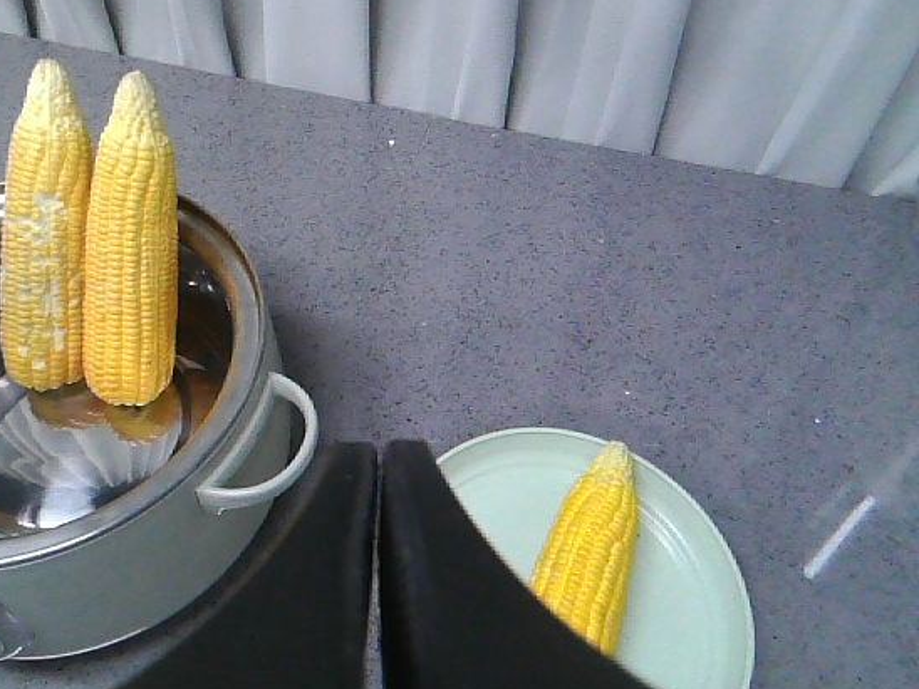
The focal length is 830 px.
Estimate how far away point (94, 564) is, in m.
0.362
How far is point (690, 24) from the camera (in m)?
0.620
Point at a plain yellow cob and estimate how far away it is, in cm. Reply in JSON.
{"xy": [586, 560], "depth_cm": 42.1}
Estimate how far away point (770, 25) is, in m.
0.611
